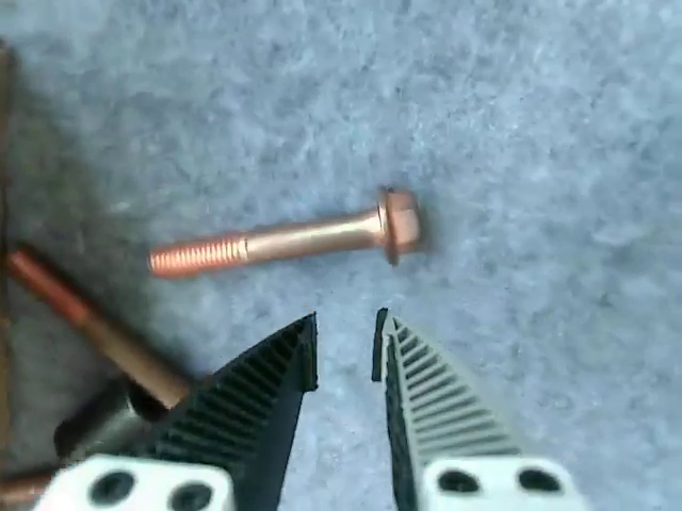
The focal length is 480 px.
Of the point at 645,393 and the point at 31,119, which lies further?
the point at 645,393

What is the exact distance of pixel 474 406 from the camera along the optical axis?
9.2cm

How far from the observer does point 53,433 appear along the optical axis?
15.7cm

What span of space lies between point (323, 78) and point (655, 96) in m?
0.079

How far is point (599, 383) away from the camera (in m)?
0.149

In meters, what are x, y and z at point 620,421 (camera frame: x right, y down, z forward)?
(0.092, 0.055, 0.155)

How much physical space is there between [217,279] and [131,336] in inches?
1.24

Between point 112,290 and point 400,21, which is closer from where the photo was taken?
point 400,21

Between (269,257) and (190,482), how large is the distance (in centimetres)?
6.3

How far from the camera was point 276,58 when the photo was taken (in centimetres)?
11.2

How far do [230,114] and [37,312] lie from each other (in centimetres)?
8.2

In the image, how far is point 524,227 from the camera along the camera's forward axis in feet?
0.423

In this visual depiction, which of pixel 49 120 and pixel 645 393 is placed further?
pixel 645 393

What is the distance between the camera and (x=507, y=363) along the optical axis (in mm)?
147

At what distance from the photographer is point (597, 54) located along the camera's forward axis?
4.41 inches

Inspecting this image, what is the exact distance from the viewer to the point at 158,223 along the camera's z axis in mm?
130

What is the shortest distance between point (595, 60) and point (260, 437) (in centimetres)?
11.0

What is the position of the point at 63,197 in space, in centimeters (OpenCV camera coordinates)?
(-7.1, -1.3, 12.7)

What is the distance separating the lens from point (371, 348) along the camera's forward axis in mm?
146

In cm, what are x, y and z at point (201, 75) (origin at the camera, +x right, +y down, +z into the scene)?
(-3.1, -4.1, 11.4)

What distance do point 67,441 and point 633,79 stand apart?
178mm
